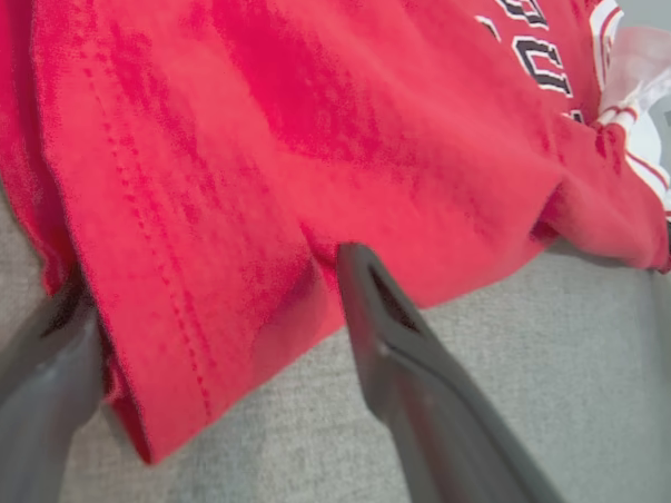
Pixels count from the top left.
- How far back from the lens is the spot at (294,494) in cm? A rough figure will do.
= 13
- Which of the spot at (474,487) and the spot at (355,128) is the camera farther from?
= spot at (355,128)
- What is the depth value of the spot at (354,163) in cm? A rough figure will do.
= 14
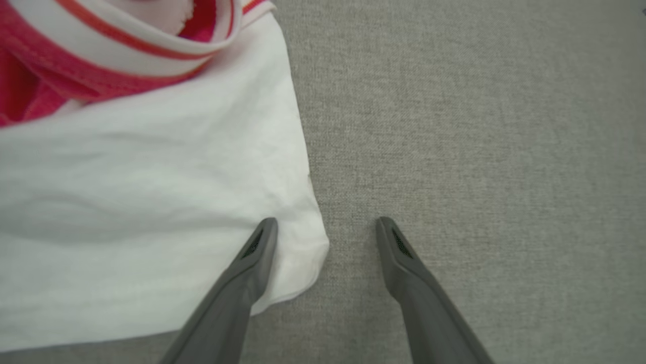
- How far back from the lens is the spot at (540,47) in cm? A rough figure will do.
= 13
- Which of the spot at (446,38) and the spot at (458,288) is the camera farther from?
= spot at (446,38)
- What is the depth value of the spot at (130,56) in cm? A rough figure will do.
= 7
